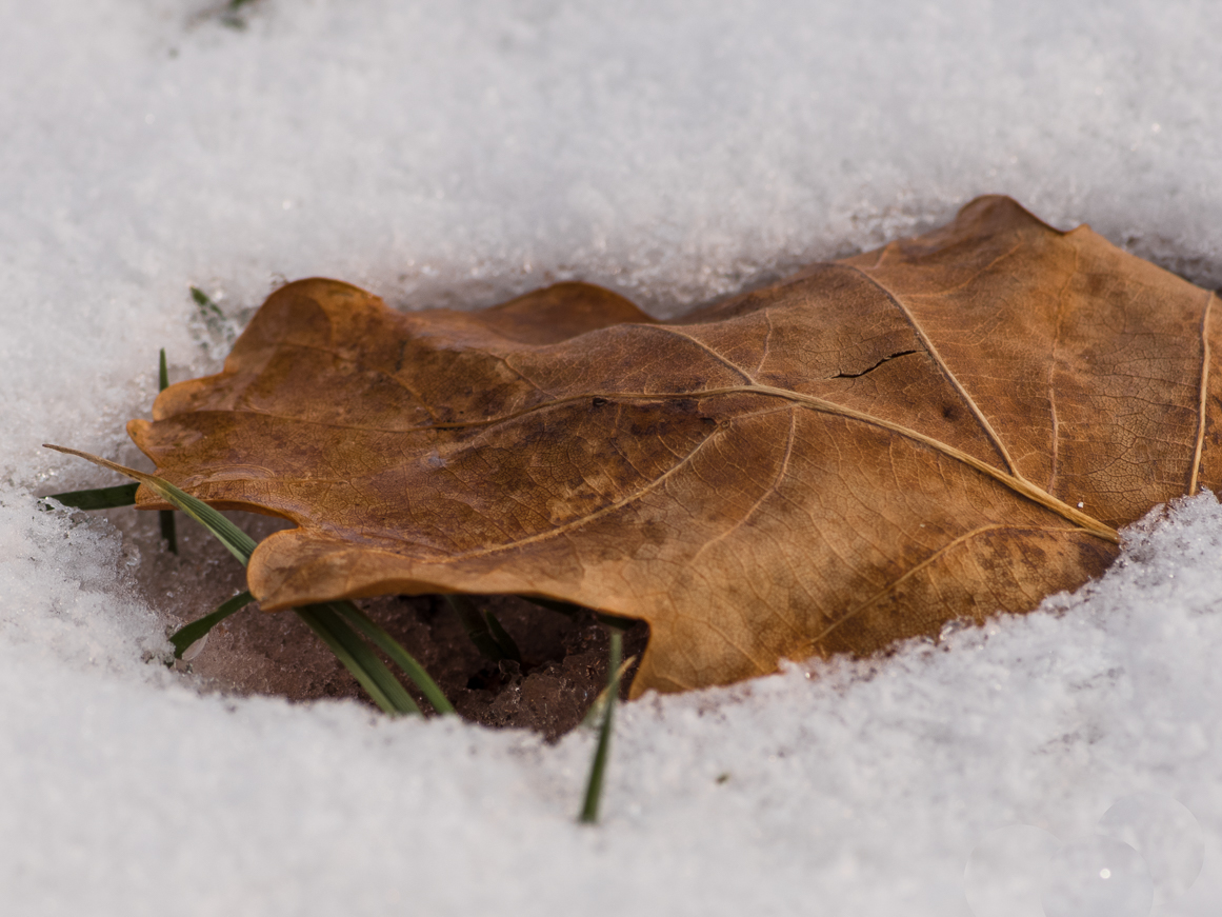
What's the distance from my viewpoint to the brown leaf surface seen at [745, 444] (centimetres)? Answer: Roughly 10.8 centimetres
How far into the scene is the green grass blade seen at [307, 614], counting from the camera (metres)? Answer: Roughly 0.100 metres
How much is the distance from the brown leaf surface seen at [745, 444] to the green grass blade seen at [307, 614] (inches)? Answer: Roughly 1.7 inches
